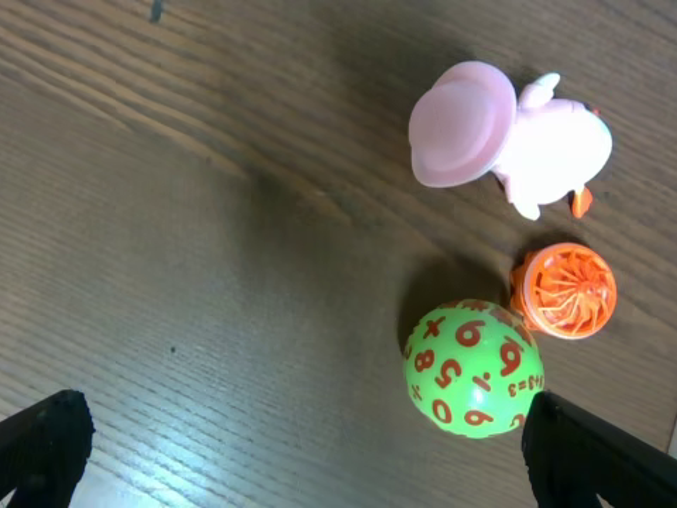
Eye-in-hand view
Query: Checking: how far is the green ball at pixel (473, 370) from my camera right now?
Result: 0.205 m
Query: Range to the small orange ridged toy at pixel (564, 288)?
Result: 0.256 m
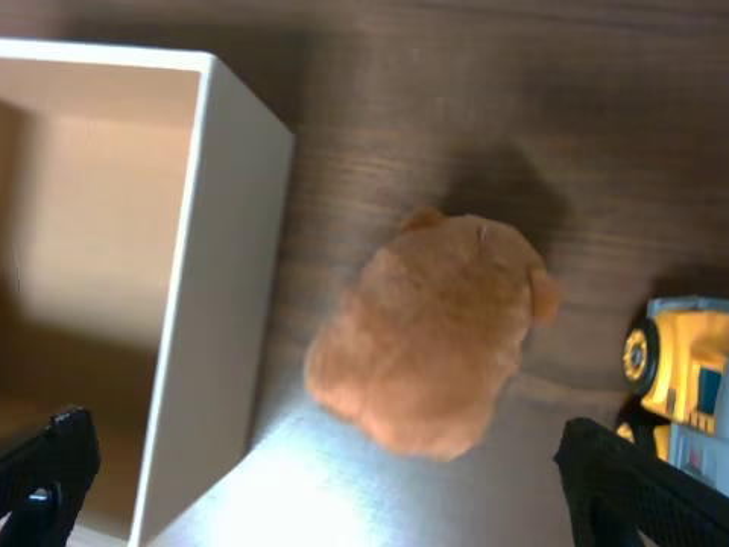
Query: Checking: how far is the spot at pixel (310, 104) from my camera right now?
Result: 0.269 m
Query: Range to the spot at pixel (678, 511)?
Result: 0.069 m
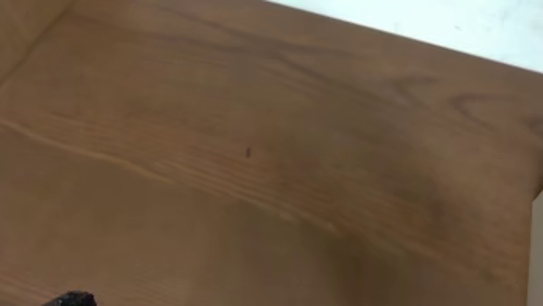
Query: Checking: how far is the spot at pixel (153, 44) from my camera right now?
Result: 0.778 m
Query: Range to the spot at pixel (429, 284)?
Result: 0.562 m
